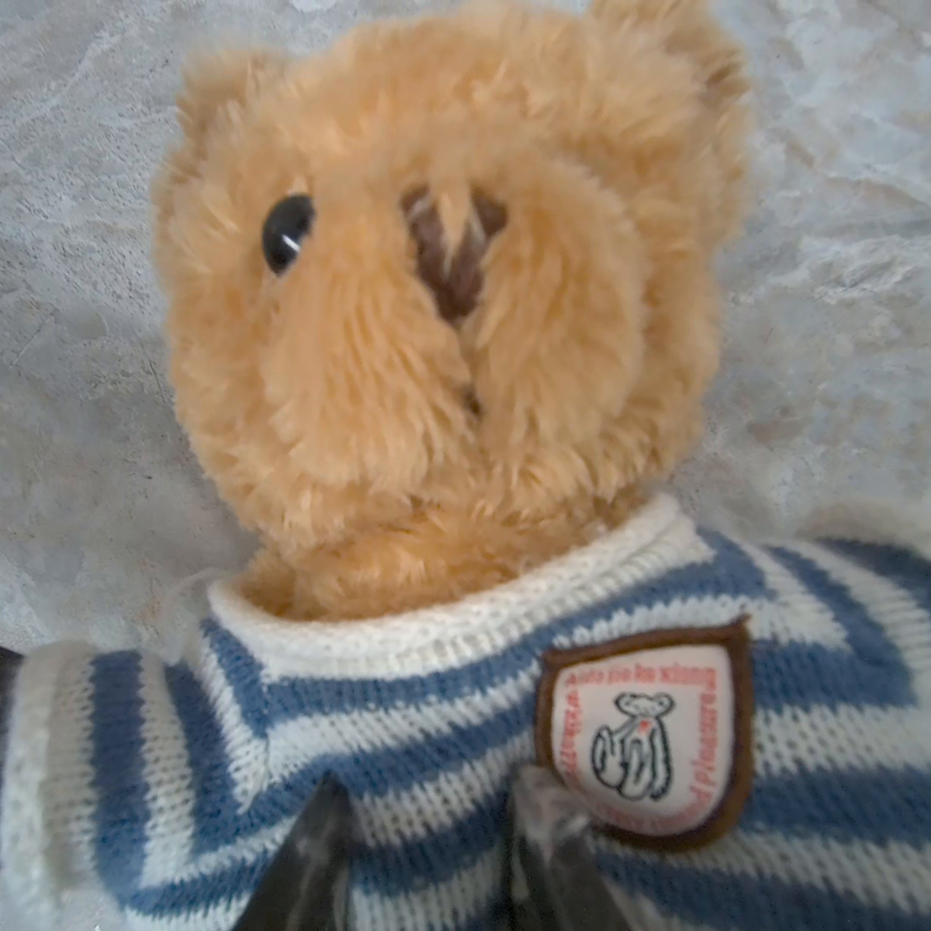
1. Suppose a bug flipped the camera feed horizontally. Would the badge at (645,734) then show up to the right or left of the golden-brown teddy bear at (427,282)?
Left.
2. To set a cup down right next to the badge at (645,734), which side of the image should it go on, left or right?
Right.
